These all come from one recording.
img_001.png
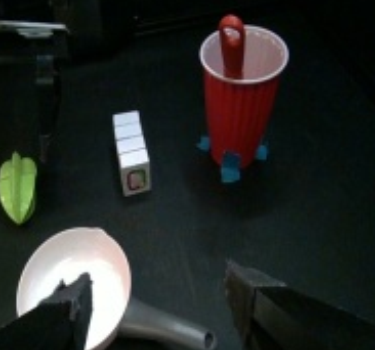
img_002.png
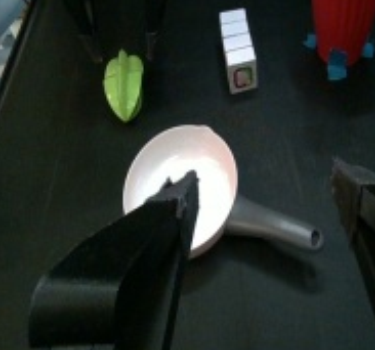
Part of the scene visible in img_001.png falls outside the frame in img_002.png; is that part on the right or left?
Right

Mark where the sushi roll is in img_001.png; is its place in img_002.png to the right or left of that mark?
Right

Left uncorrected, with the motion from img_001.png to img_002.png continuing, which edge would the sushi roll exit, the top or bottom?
Top

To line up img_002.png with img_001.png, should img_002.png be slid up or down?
Down

